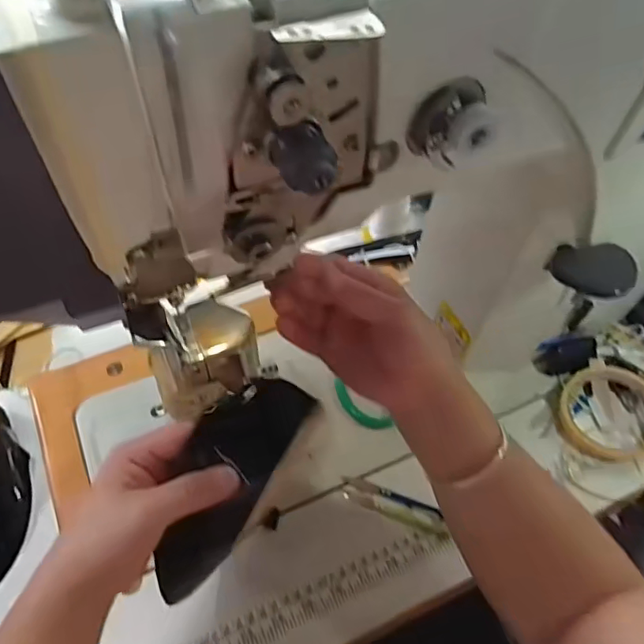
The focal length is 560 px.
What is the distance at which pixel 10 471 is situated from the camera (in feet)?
1.657

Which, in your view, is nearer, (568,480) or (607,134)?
(607,134)

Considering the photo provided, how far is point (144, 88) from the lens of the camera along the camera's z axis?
0.647 feet

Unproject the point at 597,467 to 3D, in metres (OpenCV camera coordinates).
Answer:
(0.249, 0.131, 0.523)

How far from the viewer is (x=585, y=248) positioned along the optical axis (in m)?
0.426

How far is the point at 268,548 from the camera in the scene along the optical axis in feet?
1.558

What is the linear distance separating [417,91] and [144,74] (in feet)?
0.406

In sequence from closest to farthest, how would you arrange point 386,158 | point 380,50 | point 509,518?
point 380,50 < point 386,158 < point 509,518

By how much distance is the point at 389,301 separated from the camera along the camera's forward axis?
346 mm

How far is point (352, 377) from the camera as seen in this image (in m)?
0.382

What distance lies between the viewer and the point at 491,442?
0.371 meters

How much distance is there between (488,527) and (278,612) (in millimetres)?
184

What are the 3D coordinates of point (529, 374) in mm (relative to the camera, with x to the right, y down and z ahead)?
(210, 53, 581)

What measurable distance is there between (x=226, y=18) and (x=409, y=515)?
418mm

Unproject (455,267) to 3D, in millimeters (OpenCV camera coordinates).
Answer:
(121, -50, 519)

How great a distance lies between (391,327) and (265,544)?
0.240m

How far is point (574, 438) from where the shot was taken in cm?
53.5

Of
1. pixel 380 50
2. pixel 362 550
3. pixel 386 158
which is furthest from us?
pixel 362 550

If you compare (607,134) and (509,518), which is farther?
(509,518)

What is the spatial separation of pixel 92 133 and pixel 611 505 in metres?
0.511

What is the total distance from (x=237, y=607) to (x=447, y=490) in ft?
0.643

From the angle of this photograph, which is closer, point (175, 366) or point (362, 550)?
point (175, 366)

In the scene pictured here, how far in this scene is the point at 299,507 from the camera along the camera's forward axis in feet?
1.641
